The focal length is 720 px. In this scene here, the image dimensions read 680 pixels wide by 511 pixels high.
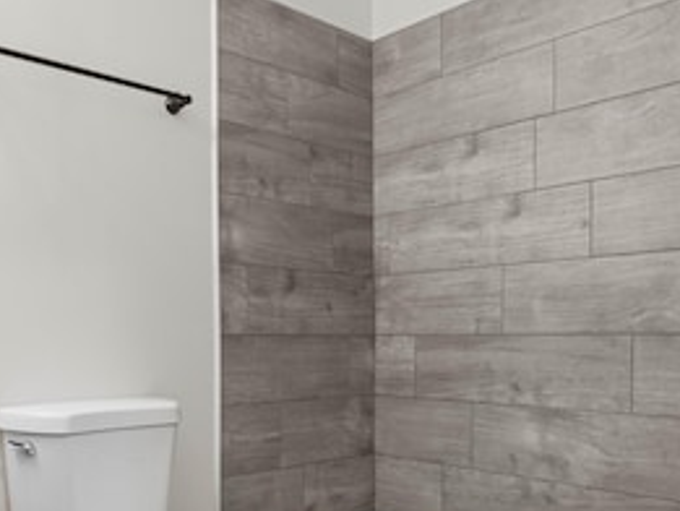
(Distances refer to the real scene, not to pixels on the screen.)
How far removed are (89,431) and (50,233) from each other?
0.53m

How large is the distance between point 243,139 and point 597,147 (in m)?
0.98

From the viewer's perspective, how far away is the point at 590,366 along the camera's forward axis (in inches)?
87.8

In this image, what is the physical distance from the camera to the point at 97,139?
6.15 ft

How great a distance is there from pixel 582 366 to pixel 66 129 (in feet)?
5.12

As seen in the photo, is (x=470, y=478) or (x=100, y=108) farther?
(x=470, y=478)

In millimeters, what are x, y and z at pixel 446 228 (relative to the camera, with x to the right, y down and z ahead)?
(311, -82, 2538)

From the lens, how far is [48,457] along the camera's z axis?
1.51m

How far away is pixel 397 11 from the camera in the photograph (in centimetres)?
276

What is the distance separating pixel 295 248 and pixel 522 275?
67 cm

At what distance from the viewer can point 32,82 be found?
172cm

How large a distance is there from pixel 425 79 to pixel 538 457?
127 cm

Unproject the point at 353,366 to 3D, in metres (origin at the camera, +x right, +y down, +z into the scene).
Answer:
(0.02, 0.39, 2.58)

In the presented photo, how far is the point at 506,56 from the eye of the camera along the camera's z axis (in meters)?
2.46

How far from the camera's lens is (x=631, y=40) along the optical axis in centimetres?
225

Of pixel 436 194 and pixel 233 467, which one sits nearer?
pixel 233 467

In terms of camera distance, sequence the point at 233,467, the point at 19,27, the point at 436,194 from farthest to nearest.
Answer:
the point at 436,194, the point at 233,467, the point at 19,27

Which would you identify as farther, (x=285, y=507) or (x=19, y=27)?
(x=285, y=507)

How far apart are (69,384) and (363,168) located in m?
1.37

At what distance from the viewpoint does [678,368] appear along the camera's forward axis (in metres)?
2.10

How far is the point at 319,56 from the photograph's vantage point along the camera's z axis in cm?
256

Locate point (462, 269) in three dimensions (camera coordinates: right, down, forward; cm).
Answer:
(35, 5, 249)

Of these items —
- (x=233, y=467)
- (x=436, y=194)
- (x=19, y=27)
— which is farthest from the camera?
(x=436, y=194)
